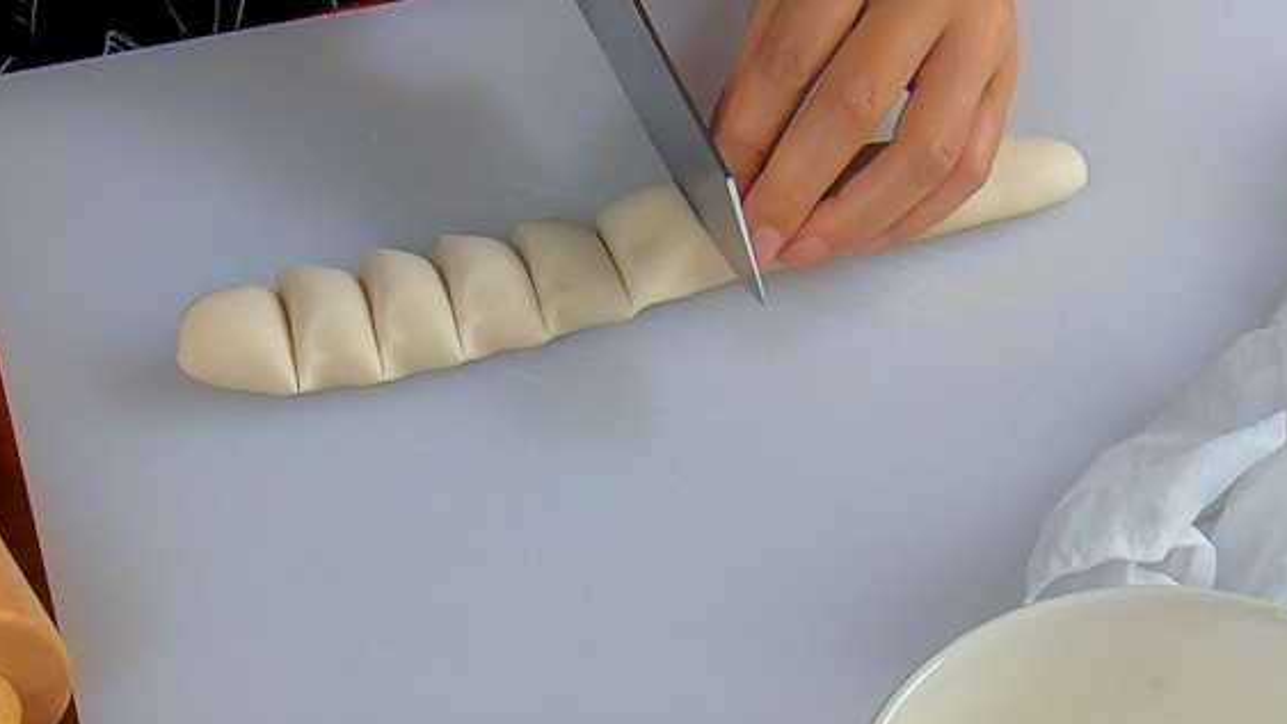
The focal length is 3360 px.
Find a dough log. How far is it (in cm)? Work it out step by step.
Location: (515, 288)
Edge pixels: (179, 357), (1084, 165)
Span in the image = √((1084 - 179)² + (357 - 165)²) = 925 px
True span ≈ 26.0 cm
Depth = focal length · true span / span in the image = 3360 · 26.0 / 925 = 94.4 cm
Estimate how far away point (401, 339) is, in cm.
93.7
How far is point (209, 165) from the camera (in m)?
0.998
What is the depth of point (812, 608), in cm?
89.1
